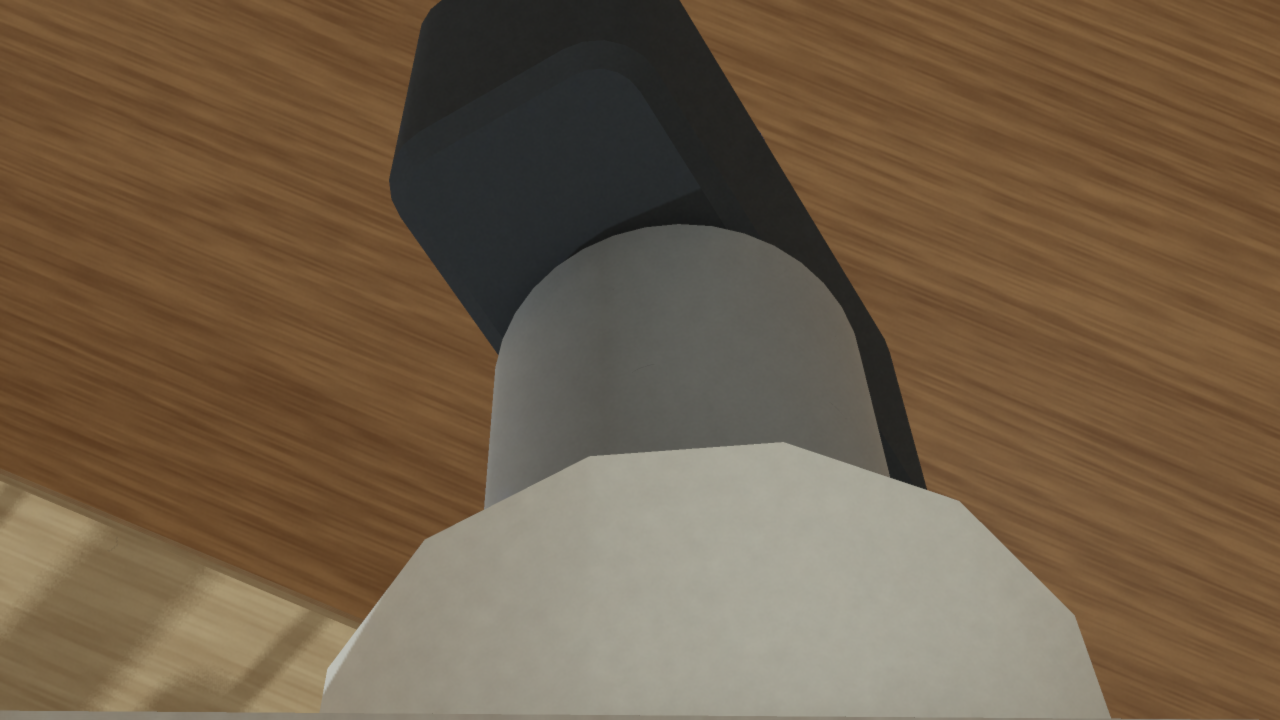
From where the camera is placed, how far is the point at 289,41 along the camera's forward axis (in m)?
1.367

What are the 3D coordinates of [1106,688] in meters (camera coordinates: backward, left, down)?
(-1.320, -0.294, 0.207)

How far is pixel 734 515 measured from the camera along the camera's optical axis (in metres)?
0.172

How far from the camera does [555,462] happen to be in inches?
8.50

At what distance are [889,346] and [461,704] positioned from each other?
1.198 metres

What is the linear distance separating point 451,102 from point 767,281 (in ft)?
0.149

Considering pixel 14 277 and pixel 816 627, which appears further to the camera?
pixel 14 277

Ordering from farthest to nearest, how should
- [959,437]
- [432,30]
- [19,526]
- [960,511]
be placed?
[959,437] > [19,526] > [432,30] > [960,511]

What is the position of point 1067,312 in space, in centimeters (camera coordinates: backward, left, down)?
(-134.7, -27.5, -3.1)

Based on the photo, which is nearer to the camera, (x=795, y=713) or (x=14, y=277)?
(x=795, y=713)

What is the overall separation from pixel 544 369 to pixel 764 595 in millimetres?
80

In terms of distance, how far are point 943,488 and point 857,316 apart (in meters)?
1.040

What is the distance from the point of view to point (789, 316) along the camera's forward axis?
0.789 feet

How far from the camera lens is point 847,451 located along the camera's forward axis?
0.220 m

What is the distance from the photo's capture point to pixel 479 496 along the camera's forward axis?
1334mm

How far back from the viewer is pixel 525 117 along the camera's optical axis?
252 mm

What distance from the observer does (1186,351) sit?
4.410 feet

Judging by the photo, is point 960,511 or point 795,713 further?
point 960,511

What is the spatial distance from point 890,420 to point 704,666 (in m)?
0.139

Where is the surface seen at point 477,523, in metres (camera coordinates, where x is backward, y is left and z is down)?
(-0.183, 0.014, 0.014)

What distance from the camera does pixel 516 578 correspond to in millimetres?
171

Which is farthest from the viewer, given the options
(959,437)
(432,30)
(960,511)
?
(959,437)
